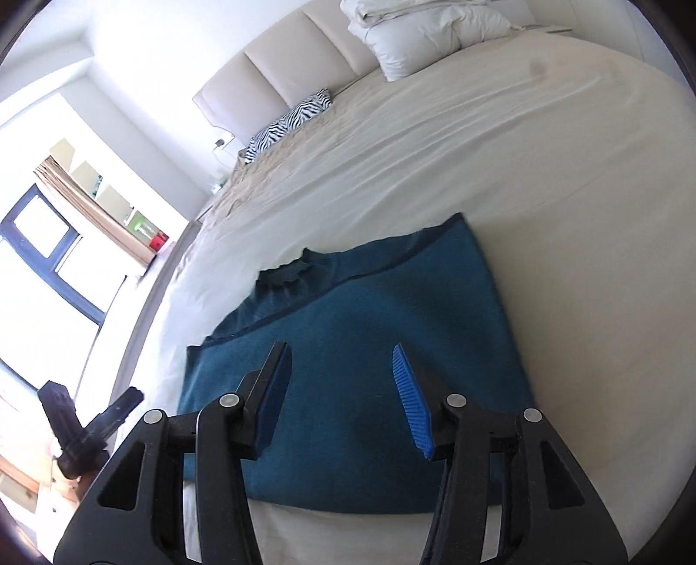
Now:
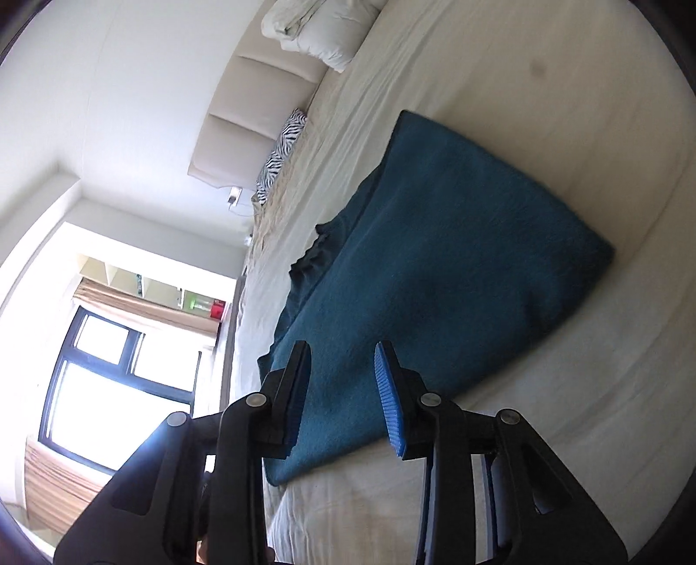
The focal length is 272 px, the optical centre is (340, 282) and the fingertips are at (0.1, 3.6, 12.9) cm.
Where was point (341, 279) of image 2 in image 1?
[312, 330]
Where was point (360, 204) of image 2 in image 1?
[363, 266]
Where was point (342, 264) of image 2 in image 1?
[318, 316]
